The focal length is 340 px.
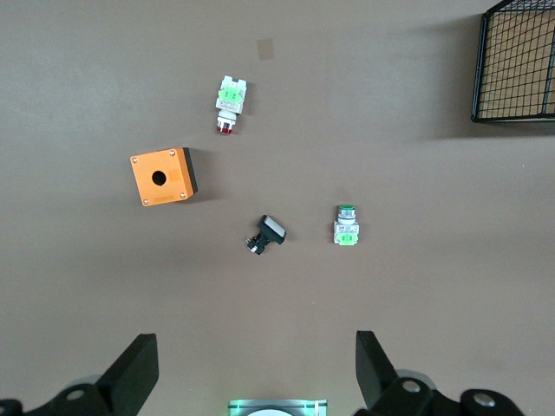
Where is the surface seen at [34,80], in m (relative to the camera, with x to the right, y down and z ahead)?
(-0.392, -0.210, 0.531)

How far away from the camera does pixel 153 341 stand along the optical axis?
0.148m

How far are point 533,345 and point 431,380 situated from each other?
0.200 metres

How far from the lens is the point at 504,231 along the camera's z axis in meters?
0.578

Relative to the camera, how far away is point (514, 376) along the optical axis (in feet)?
2.123

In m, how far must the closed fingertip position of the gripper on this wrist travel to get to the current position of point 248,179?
0.419

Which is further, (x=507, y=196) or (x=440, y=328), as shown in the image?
(x=440, y=328)

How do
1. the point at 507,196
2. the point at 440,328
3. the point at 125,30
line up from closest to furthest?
1. the point at 125,30
2. the point at 507,196
3. the point at 440,328

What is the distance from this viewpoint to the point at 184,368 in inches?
25.76

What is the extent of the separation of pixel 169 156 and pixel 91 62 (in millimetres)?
206

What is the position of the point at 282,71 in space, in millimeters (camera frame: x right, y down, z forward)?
(3, -219, 524)

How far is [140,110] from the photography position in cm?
54.0

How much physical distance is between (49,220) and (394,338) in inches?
26.02

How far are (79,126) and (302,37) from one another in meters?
0.387

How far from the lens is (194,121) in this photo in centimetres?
54.3

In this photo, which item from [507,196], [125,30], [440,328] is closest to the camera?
[125,30]

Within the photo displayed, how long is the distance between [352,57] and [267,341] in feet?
1.696

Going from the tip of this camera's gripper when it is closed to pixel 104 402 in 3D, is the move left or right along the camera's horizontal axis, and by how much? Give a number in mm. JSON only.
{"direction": "left", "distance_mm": 43}

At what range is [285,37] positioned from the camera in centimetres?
51.2

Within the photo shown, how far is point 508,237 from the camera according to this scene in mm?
581

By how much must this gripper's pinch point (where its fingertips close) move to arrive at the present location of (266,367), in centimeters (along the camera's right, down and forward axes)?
(-1.6, 24.0, 48.6)

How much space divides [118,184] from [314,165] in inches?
13.12

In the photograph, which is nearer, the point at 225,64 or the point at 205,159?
the point at 225,64

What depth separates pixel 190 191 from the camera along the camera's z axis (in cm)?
52.2

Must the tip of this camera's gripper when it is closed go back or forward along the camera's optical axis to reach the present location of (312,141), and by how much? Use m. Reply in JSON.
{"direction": "forward", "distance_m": 0.384}

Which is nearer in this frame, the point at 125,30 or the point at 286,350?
the point at 125,30

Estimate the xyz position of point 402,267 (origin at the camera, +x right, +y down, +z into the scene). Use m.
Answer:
(0.218, 0.099, 0.597)
